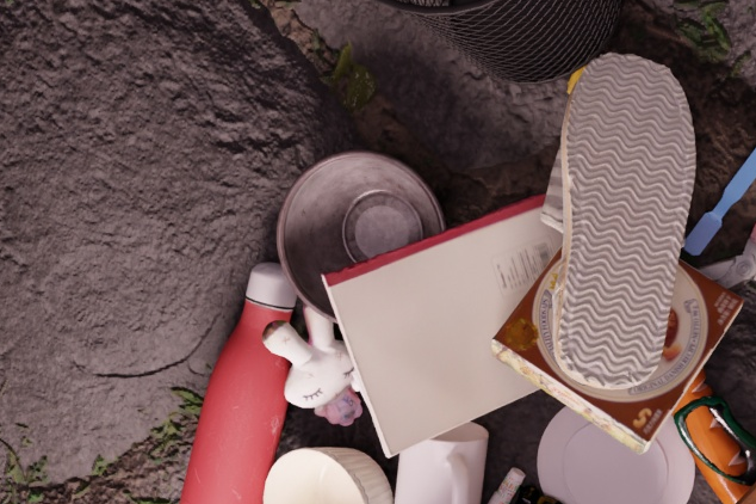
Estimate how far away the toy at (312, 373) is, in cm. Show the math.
Edge pixels: (304, 306), (352, 424)
Physical span ≈ 11.0 cm
Span in the image = sqrt((352 - 304)^2 + (424 - 306)^2) = 127 px
Focal length ≈ 1090 px
Distance from the camera = focal length * physical span / span in the image = 1090 * 11.0 / 127 = 94.4 cm
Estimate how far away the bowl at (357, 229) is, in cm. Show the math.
Edge pixels: (284, 272), (413, 170)
Physical span ≈ 13.8 cm
Span in the image = sqrt((413 - 284)^2 + (272 - 170)^2) = 164 px
Distance from the camera = focal length * physical span / span in the image = 1090 * 13.8 / 164 = 91.7 cm
